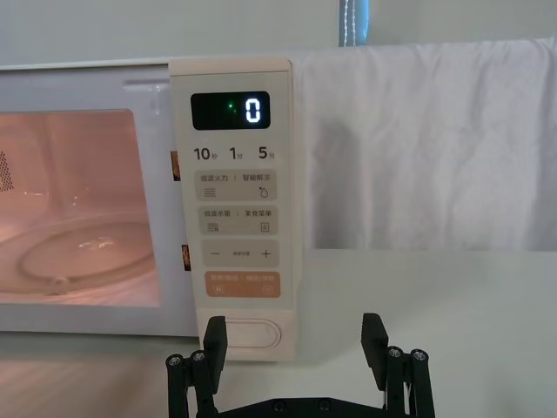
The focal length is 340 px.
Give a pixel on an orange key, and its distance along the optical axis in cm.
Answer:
(243,285), 26.9 cm

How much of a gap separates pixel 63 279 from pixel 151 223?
7.06 inches

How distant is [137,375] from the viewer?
0.969ft

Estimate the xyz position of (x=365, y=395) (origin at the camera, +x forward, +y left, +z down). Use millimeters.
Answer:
(272, -71, 147)

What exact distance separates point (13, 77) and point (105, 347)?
243mm

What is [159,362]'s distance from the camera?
1.013 ft

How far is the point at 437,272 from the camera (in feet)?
1.480

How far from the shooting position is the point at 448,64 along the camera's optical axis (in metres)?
0.505

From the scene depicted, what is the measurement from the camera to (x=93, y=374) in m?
0.296

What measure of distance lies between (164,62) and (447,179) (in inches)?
19.16

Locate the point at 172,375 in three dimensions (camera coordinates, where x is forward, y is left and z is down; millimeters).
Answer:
(141, 43, 68)

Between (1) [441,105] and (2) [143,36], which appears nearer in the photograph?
(1) [441,105]

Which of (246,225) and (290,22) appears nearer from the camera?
(246,225)

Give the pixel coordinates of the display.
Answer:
(230,111)

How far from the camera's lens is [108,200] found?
0.567 m

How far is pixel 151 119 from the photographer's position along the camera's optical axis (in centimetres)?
23.6

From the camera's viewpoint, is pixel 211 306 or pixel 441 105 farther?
pixel 441 105

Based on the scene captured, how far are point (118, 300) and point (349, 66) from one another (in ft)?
1.452

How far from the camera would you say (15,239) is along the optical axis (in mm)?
466
